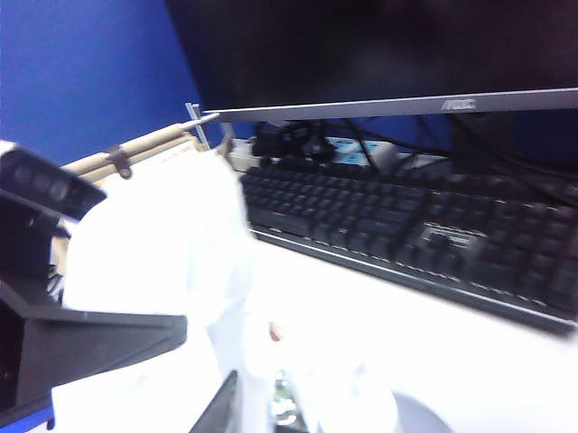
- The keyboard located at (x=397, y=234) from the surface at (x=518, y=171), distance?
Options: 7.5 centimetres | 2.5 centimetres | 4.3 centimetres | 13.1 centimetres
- 13.1 centimetres
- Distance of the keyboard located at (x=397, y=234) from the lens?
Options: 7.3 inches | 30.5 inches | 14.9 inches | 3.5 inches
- 14.9 inches
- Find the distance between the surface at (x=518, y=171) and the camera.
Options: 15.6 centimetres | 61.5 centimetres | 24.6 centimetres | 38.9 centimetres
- 38.9 centimetres
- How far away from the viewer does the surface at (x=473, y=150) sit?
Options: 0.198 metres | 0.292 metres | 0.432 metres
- 0.432 metres
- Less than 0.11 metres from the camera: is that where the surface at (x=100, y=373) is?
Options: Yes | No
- No
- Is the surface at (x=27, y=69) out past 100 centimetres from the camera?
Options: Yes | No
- No
